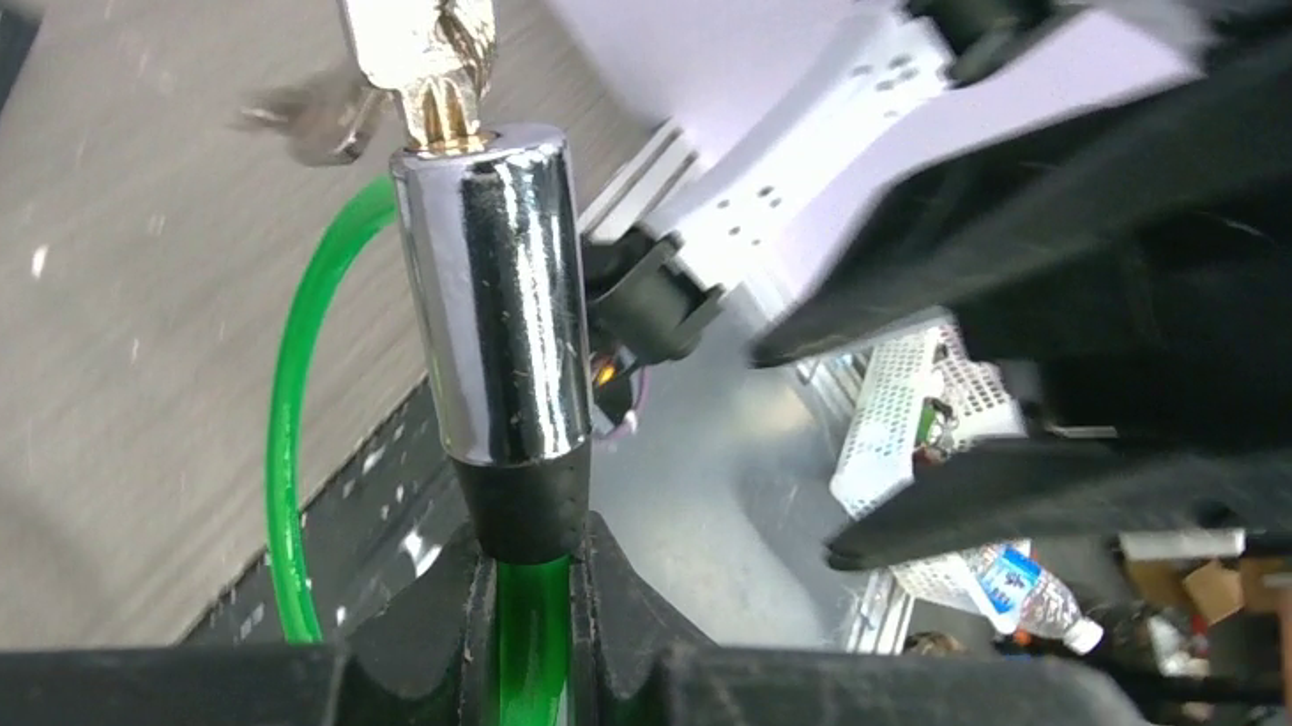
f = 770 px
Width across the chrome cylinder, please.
roughly 0.8 inches
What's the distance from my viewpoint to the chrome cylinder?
roughly 3.4 inches
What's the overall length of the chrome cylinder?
roughly 1.6 inches
